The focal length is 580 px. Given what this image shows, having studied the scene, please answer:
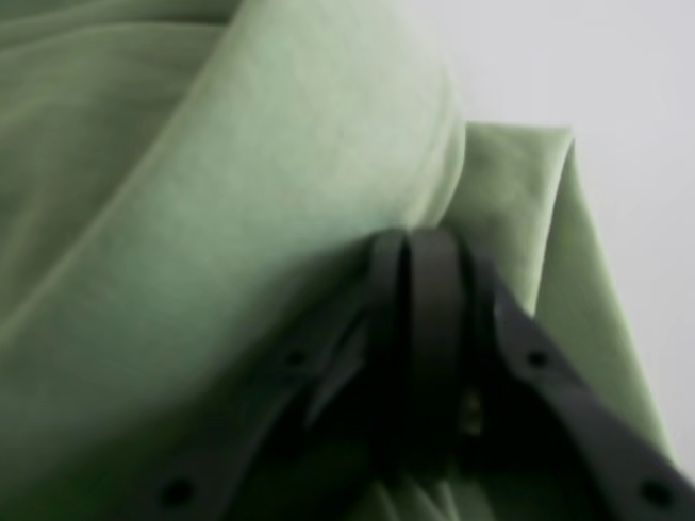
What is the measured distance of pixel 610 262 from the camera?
0.386ft

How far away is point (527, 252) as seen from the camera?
0.115 meters

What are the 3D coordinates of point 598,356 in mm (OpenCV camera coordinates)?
(53, 20, 115)

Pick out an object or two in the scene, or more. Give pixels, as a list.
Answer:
- t-shirt [178, 234]

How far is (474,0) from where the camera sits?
140mm

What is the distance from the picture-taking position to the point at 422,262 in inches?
3.87

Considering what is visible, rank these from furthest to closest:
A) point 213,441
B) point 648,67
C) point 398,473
point 648,67, point 398,473, point 213,441

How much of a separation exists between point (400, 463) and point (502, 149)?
6.8 centimetres

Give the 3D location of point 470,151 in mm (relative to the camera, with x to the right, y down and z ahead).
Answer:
(27, -23, 124)

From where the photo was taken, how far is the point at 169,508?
61mm

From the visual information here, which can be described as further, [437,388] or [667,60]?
[667,60]

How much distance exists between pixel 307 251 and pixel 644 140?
0.081 metres

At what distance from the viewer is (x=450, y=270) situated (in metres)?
0.097

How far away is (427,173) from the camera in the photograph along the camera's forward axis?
120mm

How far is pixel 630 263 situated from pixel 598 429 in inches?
2.50

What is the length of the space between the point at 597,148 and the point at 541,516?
88 mm

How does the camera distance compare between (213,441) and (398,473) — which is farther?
(398,473)

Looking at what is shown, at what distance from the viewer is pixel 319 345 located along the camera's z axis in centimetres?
8.8
